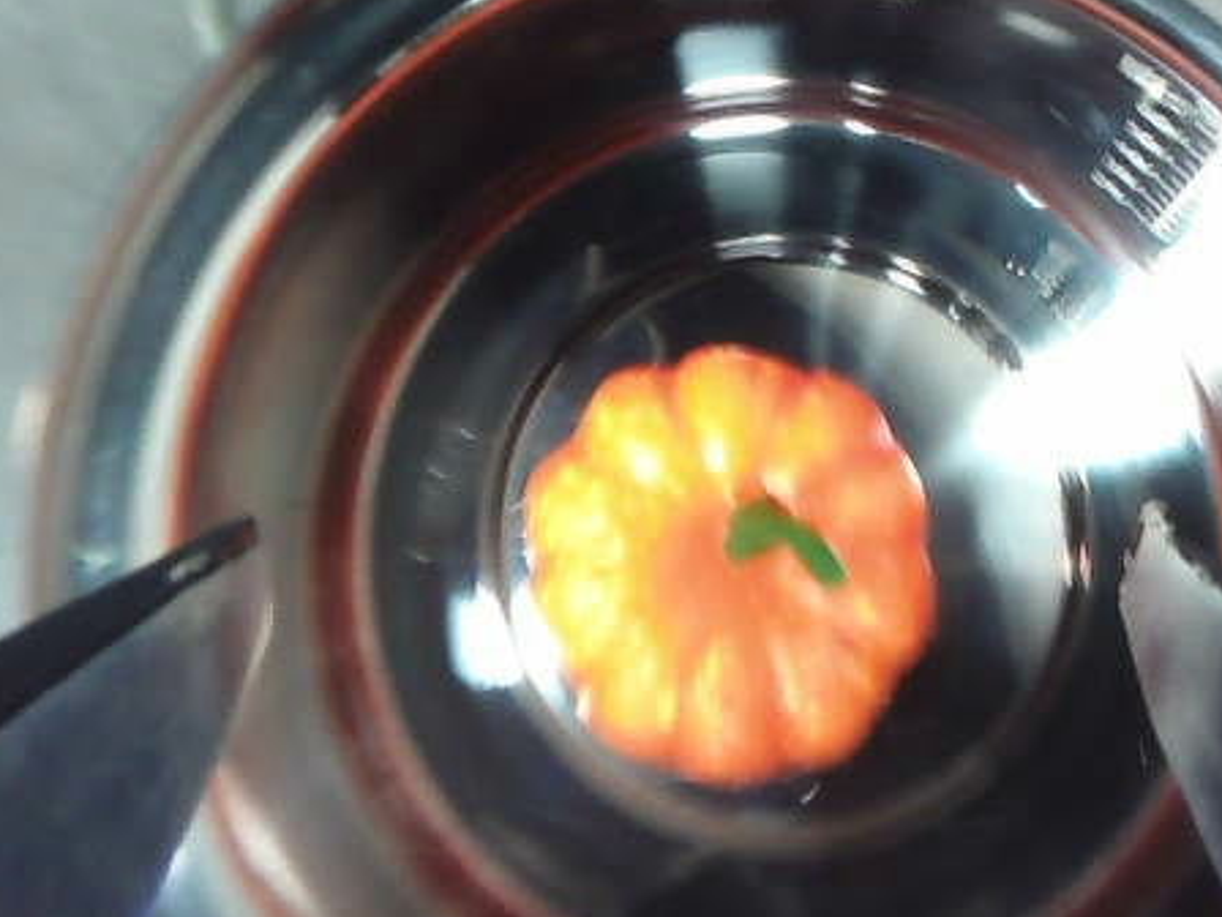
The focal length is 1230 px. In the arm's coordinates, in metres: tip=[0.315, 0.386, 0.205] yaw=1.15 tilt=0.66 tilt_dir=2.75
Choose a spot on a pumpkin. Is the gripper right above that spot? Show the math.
Pumpkin: at (729, 563)
Going straight down, the gripper lands at: (706, 605)
Gap right in the image ≈ 0.004 m
Gap up in the image ≈ 0.007 m
Image right, in the arm's axes = (cos(yaw), sin(yaw)) = (cos(1.15), sin(1.15)) = (0.408, 0.913)
Image up, in the arm's axes = (-sin(yaw), cos(yaw)) = (-0.913, 0.408)
Move = gap right · image right + gap up · image up = 0.004 · (0.408, 0.913) + 0.007 · (-0.913, 0.408) = (-0.005, 0.007) m
Target = tip + move = (0.315, 0.386) + (-0.005, 0.007) = (0.310, 0.393) m
Length of the move = √((-0.005)² + 0.007²) = 0.009 m
Lined up (within 0.02 m)? 0.009 < 0.02, so yes
